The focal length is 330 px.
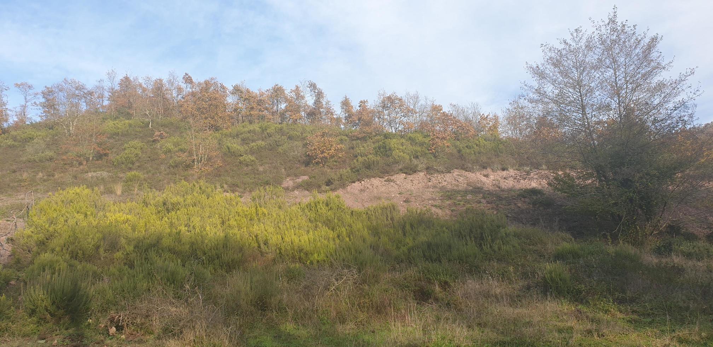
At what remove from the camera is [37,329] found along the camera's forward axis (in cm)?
408

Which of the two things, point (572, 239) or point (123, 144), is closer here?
point (572, 239)

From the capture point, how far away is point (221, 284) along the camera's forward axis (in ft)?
19.4

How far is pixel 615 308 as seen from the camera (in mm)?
4938

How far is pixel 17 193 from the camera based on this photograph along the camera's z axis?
14898 mm

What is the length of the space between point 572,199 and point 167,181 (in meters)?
18.0

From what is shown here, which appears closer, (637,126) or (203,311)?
(203,311)

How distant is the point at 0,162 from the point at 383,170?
2351cm

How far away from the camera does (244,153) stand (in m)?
22.0

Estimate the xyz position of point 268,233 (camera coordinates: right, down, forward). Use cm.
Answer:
(-239, 162, 888)

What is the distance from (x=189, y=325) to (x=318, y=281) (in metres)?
2.14

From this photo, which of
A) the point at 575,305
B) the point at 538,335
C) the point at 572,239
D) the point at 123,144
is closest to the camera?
the point at 538,335

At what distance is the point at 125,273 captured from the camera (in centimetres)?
569

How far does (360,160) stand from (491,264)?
41.7 feet

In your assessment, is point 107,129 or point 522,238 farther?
point 107,129

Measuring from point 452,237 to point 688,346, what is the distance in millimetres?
5148

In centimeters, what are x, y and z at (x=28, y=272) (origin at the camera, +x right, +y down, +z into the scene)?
(-552, 167, 549)

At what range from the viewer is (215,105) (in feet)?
99.0

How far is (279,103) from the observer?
35.4 meters

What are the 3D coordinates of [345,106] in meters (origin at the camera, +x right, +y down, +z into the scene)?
(-1.28, -7.40, 36.28)

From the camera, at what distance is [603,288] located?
5637 millimetres

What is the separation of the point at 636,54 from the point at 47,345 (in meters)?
14.9

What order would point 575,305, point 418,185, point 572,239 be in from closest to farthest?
point 575,305, point 572,239, point 418,185
